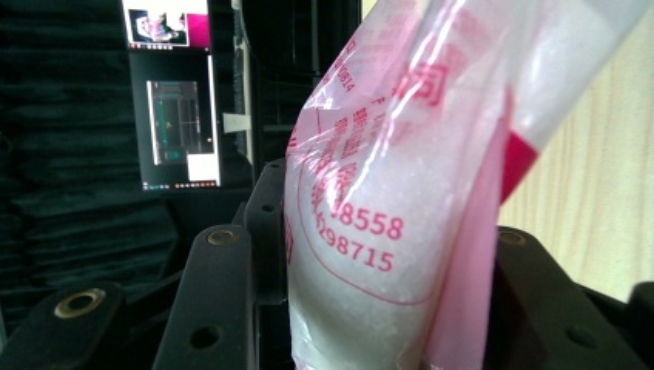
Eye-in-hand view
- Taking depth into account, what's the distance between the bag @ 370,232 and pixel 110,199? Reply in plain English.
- I'd say 242.7 centimetres.
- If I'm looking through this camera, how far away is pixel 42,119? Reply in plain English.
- Estimated at 193.2 centimetres.
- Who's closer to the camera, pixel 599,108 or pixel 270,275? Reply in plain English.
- Pixel 270,275 is closer to the camera.
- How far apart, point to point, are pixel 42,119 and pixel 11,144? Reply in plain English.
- Around 22.0 centimetres.
